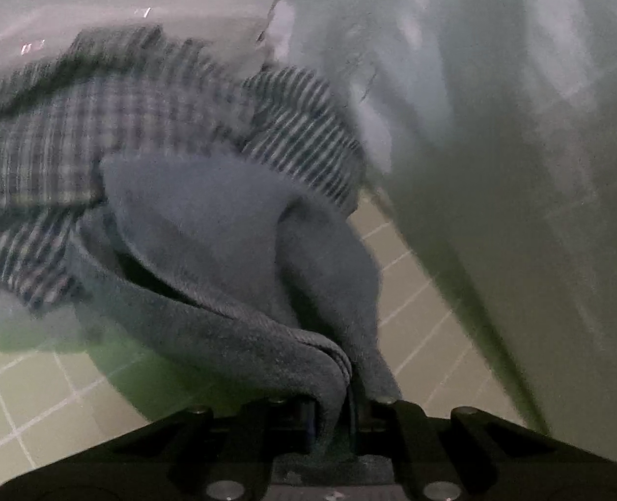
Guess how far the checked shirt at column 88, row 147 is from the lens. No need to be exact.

7 inches

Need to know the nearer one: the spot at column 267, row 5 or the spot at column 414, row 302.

the spot at column 414, row 302

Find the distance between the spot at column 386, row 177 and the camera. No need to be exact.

16 inches

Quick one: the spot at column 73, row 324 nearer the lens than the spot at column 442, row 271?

yes

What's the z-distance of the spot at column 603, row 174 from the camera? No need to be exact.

8 inches

